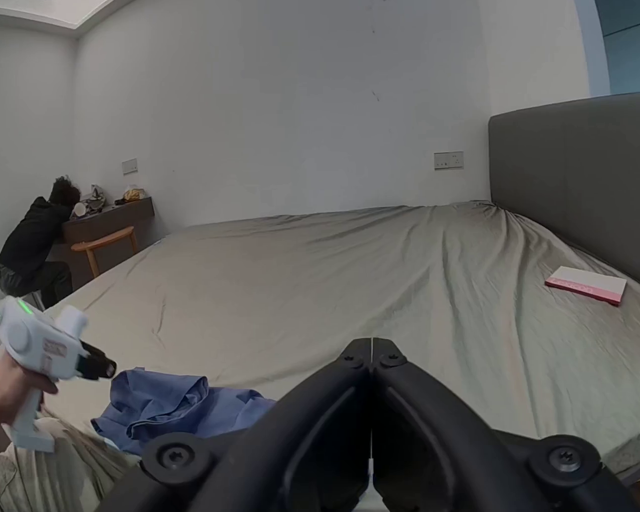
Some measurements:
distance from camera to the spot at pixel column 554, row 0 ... 46 cm.
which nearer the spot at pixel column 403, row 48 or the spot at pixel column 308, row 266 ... The spot at pixel column 308, row 266.
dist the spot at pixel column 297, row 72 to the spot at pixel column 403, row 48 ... 62 cm.
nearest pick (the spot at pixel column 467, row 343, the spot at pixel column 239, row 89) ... The spot at pixel column 467, row 343.
